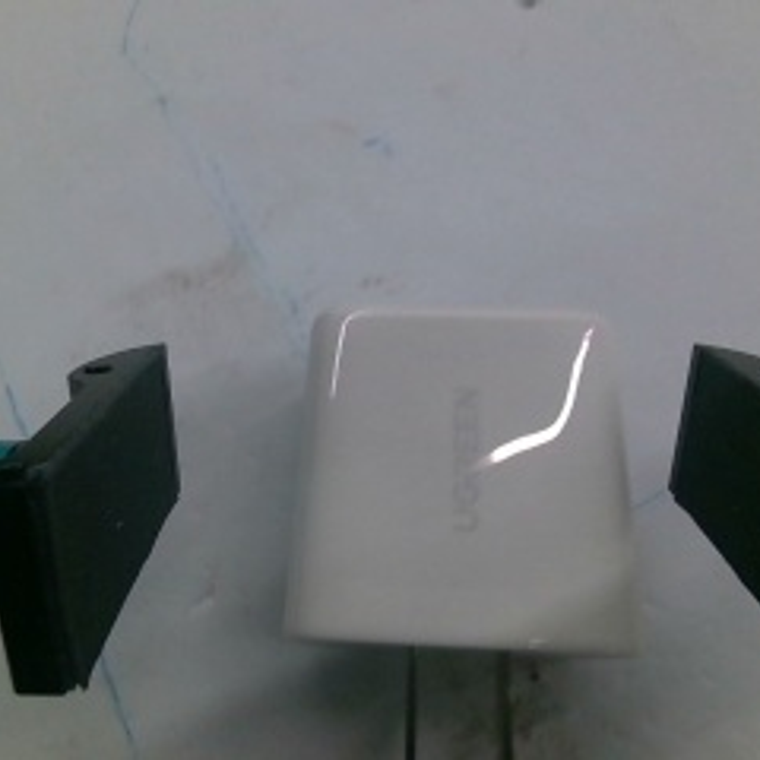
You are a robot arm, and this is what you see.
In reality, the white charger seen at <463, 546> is 4.3 centimeters wide.
